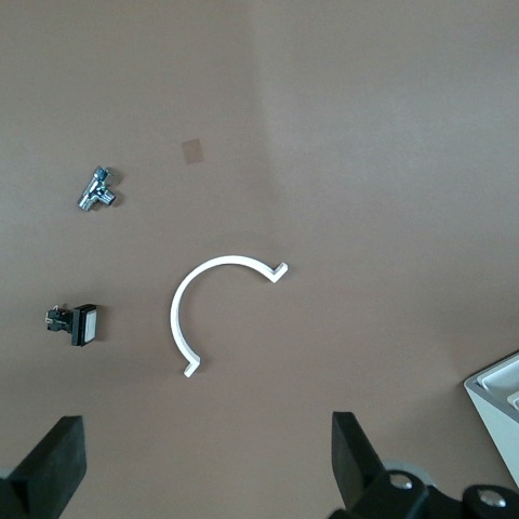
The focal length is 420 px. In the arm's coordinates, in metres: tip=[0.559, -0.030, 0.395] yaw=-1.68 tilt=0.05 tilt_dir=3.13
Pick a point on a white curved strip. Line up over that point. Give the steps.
White curved strip: pixel (225, 260)
Going straight down, the gripper lands at: (228, 270)
Gap right in the picture ≈ -0.003 m
Gap up in the picture ≈ 0.015 m
Picture right, in the arm's axes = (cos(yaw), sin(yaw)) = (cos(-1.68), sin(-1.68)) = (-0.109, -0.994)
Picture up, in the arm's axes = (-sin(yaw), cos(yaw)) = (0.994, -0.109)
Move = gap right × picture right + gap up × picture up = -0.003 × (-0.109, -0.994) + 0.015 × (0.994, -0.109) = (0.015, 0.001) m
Target = tip + move = (0.559, -0.030) + (0.015, 0.001) = (0.574, -0.029) m
Length of the move = √(0.015² + 0.001²) = 0.015 m
Lined up before moving (within 0.02 m)? 0.015 < 0.02, so yes
